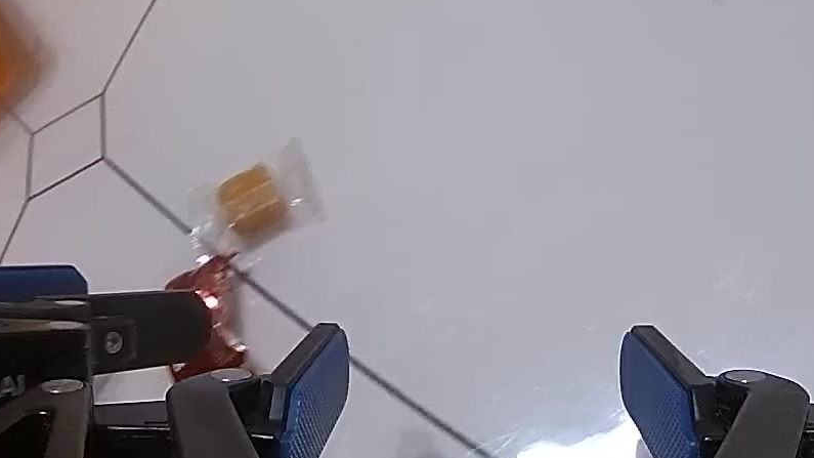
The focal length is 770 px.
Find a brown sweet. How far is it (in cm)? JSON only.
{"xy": [254, 205], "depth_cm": 25.4}
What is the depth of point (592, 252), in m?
0.230
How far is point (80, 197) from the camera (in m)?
0.299
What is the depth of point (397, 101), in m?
0.288
